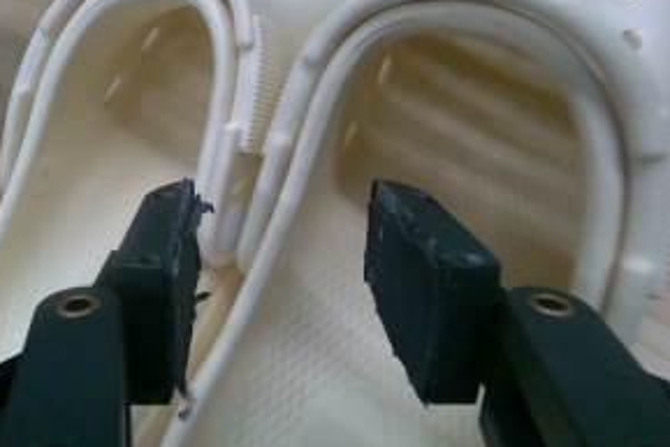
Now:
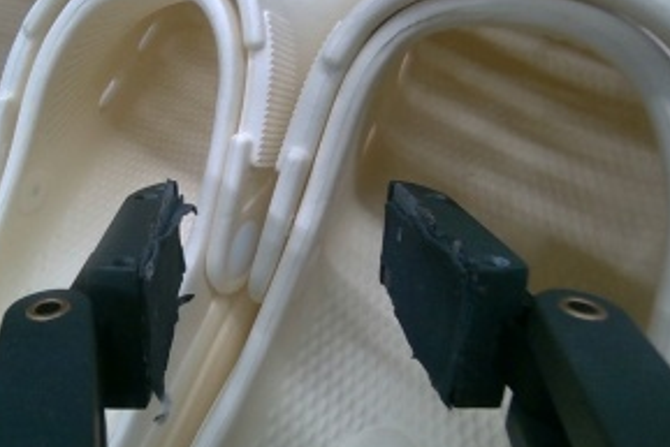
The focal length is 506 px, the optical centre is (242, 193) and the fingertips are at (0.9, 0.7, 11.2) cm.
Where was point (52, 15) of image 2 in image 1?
[66, 16]
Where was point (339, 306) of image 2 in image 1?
[319, 284]
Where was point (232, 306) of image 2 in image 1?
[222, 279]
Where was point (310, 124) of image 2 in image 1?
[291, 115]
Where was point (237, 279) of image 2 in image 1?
[227, 253]
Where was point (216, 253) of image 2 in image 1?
[209, 230]
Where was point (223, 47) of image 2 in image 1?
[218, 46]
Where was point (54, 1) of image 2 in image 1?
[68, 3]
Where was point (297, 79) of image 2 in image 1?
[283, 76]
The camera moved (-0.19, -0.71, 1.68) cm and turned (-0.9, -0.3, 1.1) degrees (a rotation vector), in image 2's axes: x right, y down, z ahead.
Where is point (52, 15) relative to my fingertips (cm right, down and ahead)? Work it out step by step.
In image 1: (66, 16)
Lens distortion: small
With the camera's turn undone = (66, 16) rotated by (0.9, 0.3, -1.1) degrees = (65, 11)
Disparity in x = 65 - 52 = 13 px
Pixels from centre = 65 - 242 = -177 px
Depth = (focal length · move right - pixels from centre · move ahead) / disparity = (506 · (-0.19) - (-177) · 1.68) / 13 = (-96.14 - (-297.36)) / 13 = 201.22 / 13 = 15.5 cm
Right of the camera = (x - centre x) · depth / focal length = (52 - 242) · 15.5 / 506 = -5.8 cm
Down from the camera = (y - centre y) · depth / focal length = (15 - 193) · 15.5 / 506 = -5.5 cm
From the fingertips = (right, down, depth) - fingertips = (-5.8, -5.5, 15.5) - (0.9, 0.7, 11.2) = (-6.7, -6.2, 4.3) cm
Between the fingers? no
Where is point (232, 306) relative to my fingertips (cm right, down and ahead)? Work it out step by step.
In image 1: (222, 279)
Lens distortion: small
With the camera's turn undone = (222, 279) rotated by (0.9, 0.3, -1.1) degrees = (226, 271)
Disparity in y = 271 - 306 = -35 px
Pixels from centre = 271 - 193 = 78 px
Depth = (focal length · move down - pixels from centre · move ahead) / disparity = (506 · (-0.71) - 78 · 1.68) / (-35) = (-359.26 - 131.04) / (-35) = -490.3 / (-35) = 14.0 cm
Right of the camera = (x - centre x) · depth / focal length = (232 - 242) · 14.0 / 506 = -0.3 cm
Down from the camera = (y - centre y) · depth / focal length = (306 - 193) · 14.0 / 506 = 3.1 cm
From the fingertips = (right, down, depth) - fingertips = (-0.3, 3.1, 14.0) - (0.9, 0.7, 11.2) = (-1.2, 2.4, 2.8) cm
Between the fingers? no
